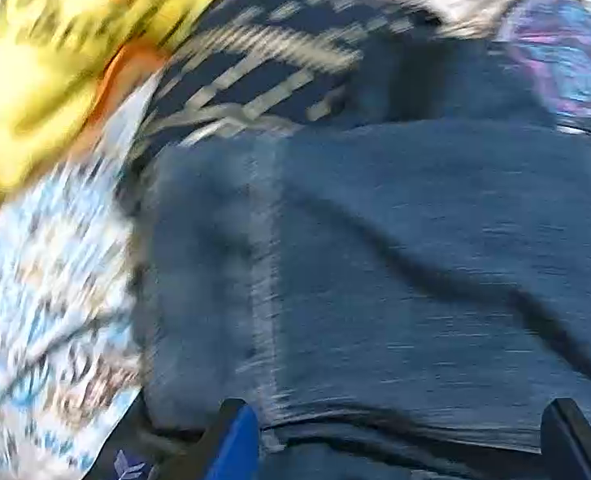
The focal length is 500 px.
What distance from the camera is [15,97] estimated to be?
0.191 metres

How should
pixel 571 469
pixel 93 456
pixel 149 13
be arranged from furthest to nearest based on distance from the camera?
pixel 149 13
pixel 93 456
pixel 571 469

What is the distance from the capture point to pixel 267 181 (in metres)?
0.180

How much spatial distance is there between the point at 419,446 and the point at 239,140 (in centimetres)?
13.2

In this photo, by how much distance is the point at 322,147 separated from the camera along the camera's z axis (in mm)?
185

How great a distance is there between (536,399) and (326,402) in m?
0.079

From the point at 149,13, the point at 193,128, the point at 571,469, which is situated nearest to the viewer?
the point at 571,469

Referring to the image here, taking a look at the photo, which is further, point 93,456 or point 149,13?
point 149,13

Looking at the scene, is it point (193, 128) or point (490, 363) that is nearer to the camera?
point (490, 363)

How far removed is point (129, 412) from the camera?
0.565ft

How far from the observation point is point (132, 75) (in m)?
0.245

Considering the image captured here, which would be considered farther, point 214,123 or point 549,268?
point 214,123

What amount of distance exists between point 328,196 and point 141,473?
0.123 m

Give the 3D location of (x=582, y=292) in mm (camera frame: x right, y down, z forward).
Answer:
(110, 19, 169)

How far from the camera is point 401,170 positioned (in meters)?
0.184

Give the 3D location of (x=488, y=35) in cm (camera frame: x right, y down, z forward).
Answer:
(18.0, -20.7, 43.9)

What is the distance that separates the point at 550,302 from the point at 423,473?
83 millimetres

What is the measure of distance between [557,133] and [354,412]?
145 mm

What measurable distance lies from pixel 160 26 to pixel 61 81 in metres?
0.069

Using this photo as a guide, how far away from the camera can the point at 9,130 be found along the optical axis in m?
0.188

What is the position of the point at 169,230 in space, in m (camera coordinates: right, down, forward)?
(-0.045, -0.004, 0.173)

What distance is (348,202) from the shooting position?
0.178 metres

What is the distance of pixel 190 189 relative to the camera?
178 mm
